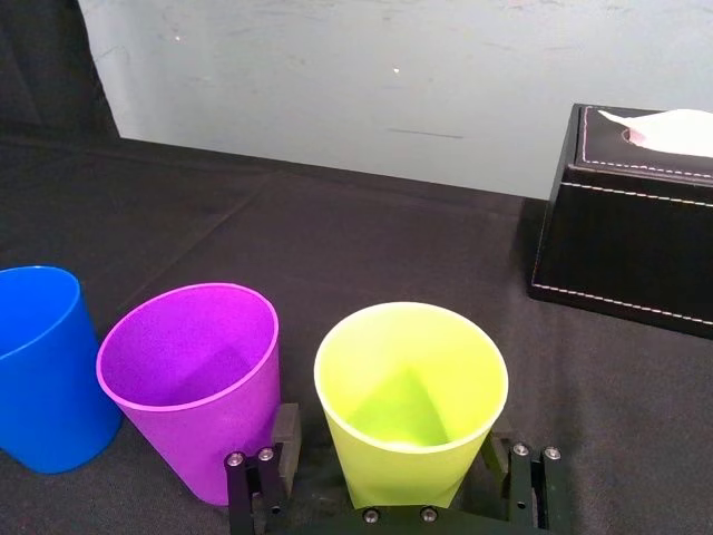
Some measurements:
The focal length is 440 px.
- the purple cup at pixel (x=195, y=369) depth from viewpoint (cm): 20.1
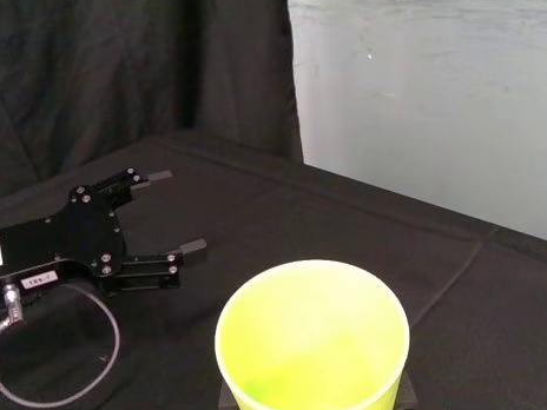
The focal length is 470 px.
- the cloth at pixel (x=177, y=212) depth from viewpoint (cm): 58.2
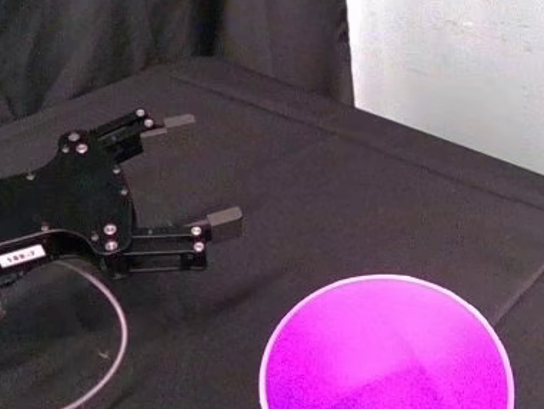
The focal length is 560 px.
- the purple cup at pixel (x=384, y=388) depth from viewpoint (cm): 17.3
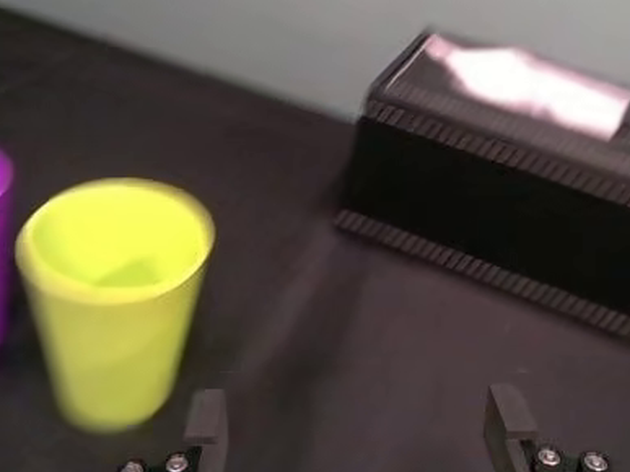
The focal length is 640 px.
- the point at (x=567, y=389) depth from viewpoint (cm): 32.0
